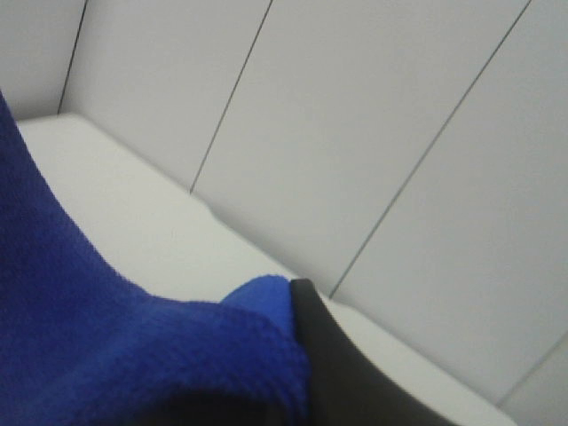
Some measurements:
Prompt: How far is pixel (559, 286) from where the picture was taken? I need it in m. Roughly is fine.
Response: 0.67 m.

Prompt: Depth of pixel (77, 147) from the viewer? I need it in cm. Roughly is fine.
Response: 86 cm.

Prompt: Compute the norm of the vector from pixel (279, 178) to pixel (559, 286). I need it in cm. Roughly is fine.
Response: 47 cm.

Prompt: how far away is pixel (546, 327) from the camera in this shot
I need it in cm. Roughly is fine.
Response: 70 cm.

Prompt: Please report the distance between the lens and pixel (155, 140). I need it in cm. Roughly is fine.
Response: 88 cm.

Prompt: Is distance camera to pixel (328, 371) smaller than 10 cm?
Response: Yes.

